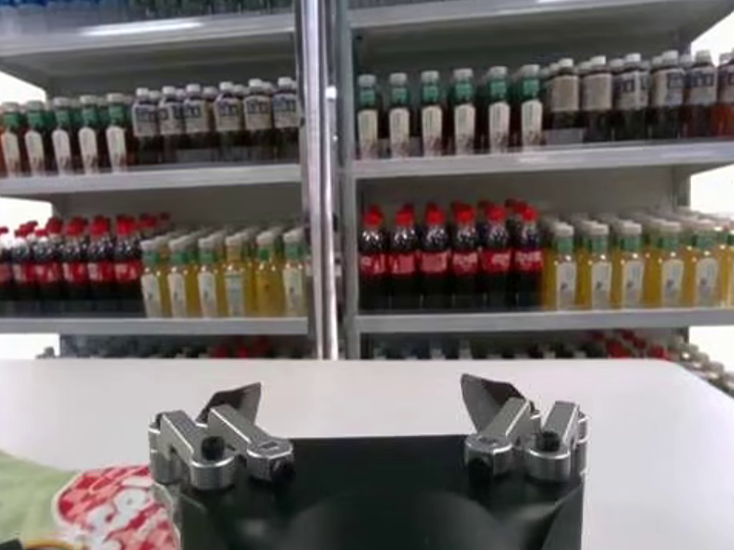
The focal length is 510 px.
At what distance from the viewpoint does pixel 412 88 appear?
1.199 metres

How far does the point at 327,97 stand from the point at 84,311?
32.29 inches

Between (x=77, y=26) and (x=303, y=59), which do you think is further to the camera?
(x=77, y=26)

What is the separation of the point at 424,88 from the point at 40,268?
104.4 cm

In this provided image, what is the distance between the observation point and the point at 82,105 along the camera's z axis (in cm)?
124.1

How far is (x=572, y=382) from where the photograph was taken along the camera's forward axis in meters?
0.574

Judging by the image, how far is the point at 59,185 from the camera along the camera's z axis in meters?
1.237

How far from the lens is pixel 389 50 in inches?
52.68

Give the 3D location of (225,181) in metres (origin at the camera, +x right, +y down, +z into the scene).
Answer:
(-0.333, -0.221, 1.196)

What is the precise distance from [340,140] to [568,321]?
64.6cm

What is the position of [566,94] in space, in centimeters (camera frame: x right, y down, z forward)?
(43.7, -39.5, 113.6)

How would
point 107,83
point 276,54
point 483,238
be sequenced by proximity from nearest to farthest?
1. point 483,238
2. point 276,54
3. point 107,83

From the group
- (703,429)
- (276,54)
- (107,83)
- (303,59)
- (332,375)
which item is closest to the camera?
(703,429)

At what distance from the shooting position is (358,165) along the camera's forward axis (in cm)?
115.2

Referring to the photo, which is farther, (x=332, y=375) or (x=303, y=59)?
(x=303, y=59)

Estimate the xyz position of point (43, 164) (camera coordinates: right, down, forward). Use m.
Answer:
(-0.822, -0.282, 1.270)

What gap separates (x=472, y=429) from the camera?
1.553 feet

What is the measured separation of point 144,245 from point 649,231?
1172 mm

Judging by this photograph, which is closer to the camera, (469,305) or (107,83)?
(469,305)

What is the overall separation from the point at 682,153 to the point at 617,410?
0.819 m

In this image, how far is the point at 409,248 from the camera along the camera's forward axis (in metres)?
1.182

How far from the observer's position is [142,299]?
1.265m

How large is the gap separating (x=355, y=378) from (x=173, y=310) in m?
0.786
